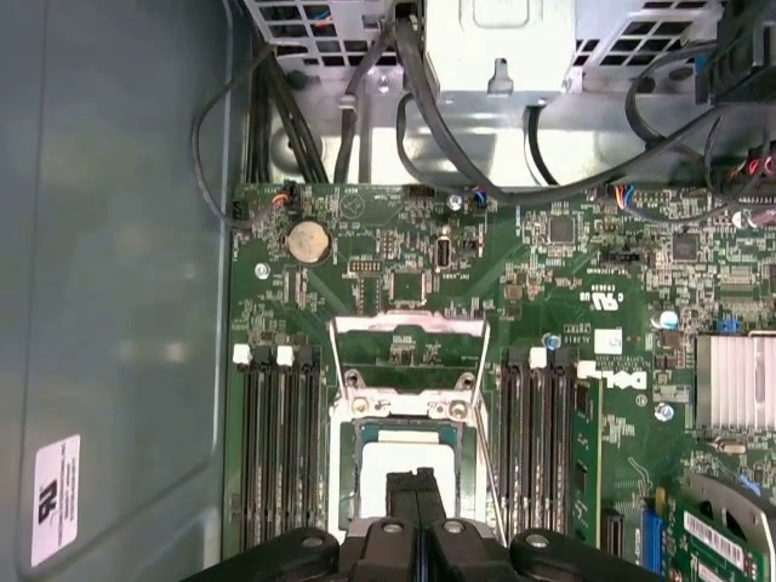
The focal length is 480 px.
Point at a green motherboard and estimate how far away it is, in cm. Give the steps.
Location: (542, 352)
Endpoints: (228, 375), (748, 389)
Size in pixels = sqrt((748 - 228)**2 + (389 - 375)**2) = 520 px
Real size ~ 24.1 cm
Distance from the camera = focal length * real size / size in pixels = 480 * 24.1 / 520 = 22.2 cm
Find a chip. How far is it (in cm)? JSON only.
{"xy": [561, 224], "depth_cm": 23.2}
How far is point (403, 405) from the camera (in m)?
0.227
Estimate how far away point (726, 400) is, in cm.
21.4
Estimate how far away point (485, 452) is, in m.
0.226
